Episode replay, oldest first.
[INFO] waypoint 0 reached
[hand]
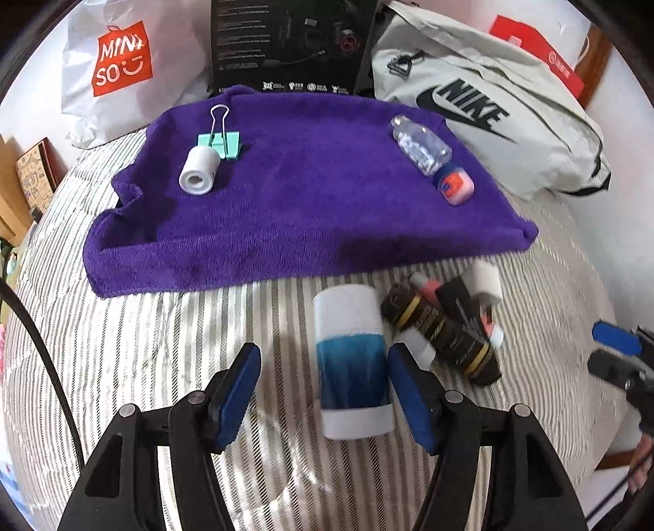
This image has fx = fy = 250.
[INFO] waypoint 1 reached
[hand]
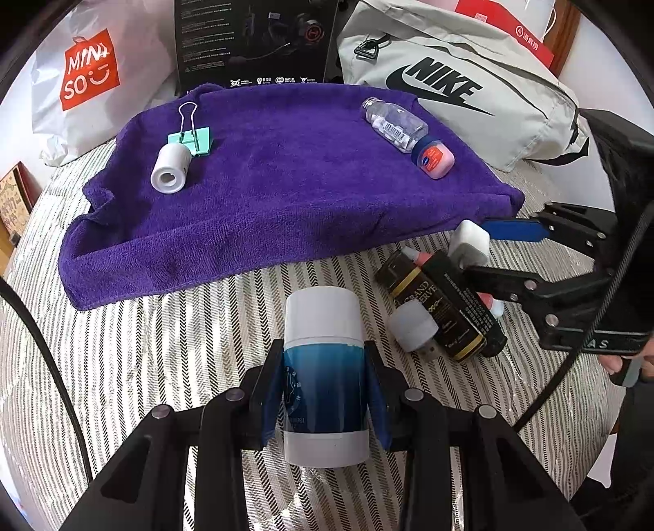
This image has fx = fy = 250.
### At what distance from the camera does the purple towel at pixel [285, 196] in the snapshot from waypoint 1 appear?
Around 16.7cm

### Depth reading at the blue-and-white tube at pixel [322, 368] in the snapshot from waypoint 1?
Around 8.8cm

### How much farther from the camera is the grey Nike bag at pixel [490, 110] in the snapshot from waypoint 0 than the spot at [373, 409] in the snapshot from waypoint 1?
12.0cm

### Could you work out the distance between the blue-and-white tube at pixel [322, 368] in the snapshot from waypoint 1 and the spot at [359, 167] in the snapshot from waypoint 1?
Around 17.0cm

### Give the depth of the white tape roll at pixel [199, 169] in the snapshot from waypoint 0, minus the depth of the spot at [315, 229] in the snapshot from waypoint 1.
2.5cm

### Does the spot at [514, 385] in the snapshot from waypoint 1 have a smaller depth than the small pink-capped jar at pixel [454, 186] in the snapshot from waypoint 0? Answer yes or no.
Yes

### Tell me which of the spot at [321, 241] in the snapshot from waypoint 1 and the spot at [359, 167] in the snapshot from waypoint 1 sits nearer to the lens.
The spot at [321, 241] in the snapshot from waypoint 1

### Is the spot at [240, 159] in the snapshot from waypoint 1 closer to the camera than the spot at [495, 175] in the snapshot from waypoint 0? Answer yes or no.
Yes

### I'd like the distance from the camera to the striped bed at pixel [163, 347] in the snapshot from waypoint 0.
Around 12.6cm

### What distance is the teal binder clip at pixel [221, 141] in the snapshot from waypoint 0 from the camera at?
Around 18.7cm

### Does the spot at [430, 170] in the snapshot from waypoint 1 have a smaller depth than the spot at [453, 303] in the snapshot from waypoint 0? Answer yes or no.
No

